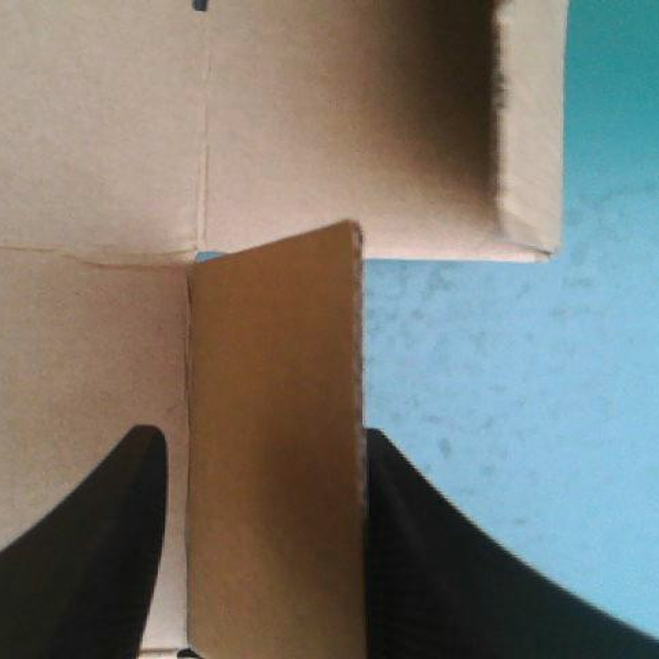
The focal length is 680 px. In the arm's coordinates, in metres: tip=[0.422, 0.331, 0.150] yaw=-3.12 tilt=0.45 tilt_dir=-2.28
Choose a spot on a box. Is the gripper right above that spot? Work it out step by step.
Box: pixel (29, 164)
Spot straight below the gripper: (256, 475)
Error right in the picture ~ -0.039 m
Error up in the picture ~ 0.061 m
Picture right, in the arm's axes = (cos(yaw), sin(yaw)) = (cos(-3.12), sin(-3.12)) = (-1.000, -0.022)
Picture up, in the arm's axes = (-sin(yaw), cos(yaw)) = (0.022, -1.000)
Move = error right * picture right + error up * picture up = -0.039 * (-1.000, -0.022) + 0.061 * (0.022, -1.000) = (0.040, -0.060) m
New position = tip + move = (0.422, 0.331) + (0.040, -0.060) = (0.462, 0.271) m
Distance to move = sqrt(0.040**2 + (-0.060)**2) = 0.072 m
Lined up (within 0.02 m)? 0.072 >= 0.02, so no
